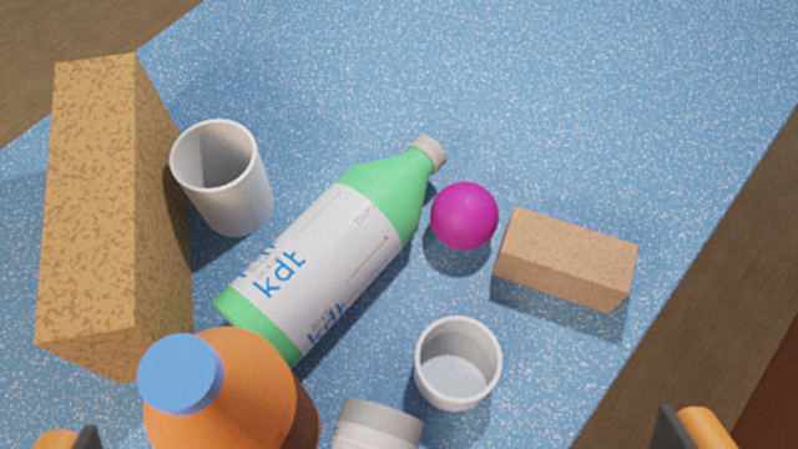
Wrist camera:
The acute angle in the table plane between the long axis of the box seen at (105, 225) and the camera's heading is 12 deg.
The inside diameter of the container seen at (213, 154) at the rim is 6 centimetres.
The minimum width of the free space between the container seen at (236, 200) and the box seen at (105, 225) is 1 centimetre.
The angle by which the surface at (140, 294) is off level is 89 deg.
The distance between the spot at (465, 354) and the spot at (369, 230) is 11 centimetres.
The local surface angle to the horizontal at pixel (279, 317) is 27 deg.
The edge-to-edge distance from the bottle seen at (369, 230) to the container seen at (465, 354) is 5 centimetres.
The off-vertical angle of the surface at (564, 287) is 0 deg.
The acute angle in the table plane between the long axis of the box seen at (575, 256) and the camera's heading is 71 deg.
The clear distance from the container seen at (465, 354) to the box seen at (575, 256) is 5 centimetres.
